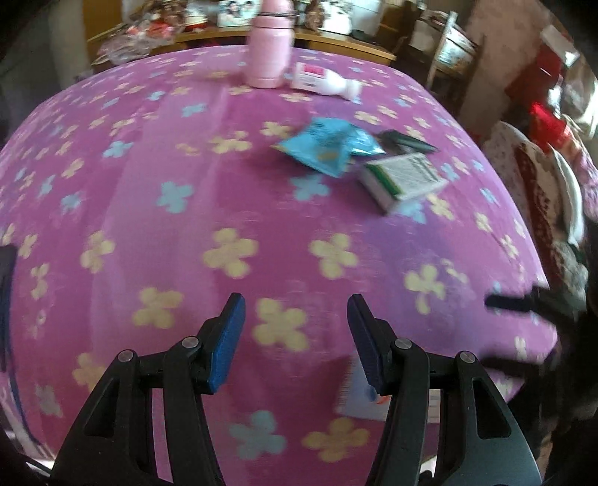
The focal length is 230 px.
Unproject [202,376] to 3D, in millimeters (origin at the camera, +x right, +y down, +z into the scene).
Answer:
(-31, 44, 63)

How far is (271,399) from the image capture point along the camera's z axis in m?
0.126

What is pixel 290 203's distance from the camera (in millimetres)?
203

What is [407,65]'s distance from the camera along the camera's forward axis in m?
1.075

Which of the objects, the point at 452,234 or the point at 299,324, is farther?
the point at 452,234

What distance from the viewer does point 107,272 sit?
14.3 centimetres

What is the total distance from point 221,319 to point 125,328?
10.3cm

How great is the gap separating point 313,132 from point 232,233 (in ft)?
0.464

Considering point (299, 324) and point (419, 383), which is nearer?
point (419, 383)

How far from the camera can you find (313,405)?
5.00 inches

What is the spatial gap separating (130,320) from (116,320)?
0.014 m

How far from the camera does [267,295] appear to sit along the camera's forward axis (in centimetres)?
16.0

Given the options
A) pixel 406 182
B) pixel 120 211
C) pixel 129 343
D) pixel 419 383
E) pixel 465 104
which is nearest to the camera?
pixel 419 383

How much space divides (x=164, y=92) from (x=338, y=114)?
0.989 ft

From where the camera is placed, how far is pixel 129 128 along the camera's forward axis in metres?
0.232

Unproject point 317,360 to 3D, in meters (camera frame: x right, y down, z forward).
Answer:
(0.015, 0.079, 0.143)

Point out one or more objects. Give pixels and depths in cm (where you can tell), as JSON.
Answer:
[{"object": "fallen white bottle", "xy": [321, 80], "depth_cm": 29.3}, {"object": "crumpled blue wrapper", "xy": [329, 146], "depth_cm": 21.9}, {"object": "pink bottle", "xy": [269, 56], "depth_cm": 26.2}, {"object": "dark packet", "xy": [407, 142], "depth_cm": 25.7}, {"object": "pink flowered tablecloth", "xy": [186, 243], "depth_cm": 16.9}, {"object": "wooden sideboard", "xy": [336, 40]}]

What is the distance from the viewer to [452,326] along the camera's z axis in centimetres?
16.8
